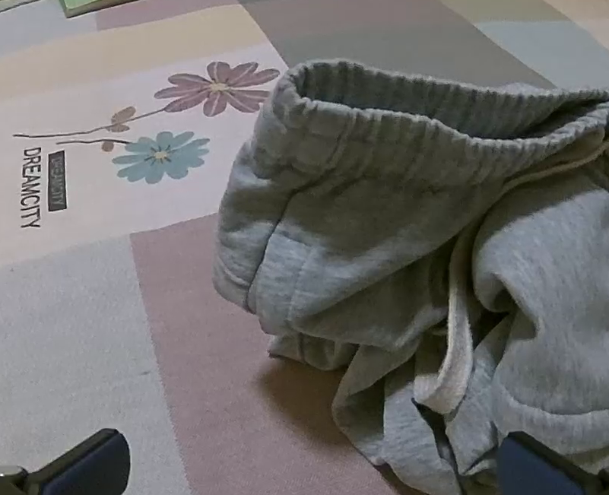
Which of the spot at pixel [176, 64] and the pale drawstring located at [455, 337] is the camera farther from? spot at pixel [176, 64]
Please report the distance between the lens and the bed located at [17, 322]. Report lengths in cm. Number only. 30.0
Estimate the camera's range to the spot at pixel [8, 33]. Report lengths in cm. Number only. 61.7
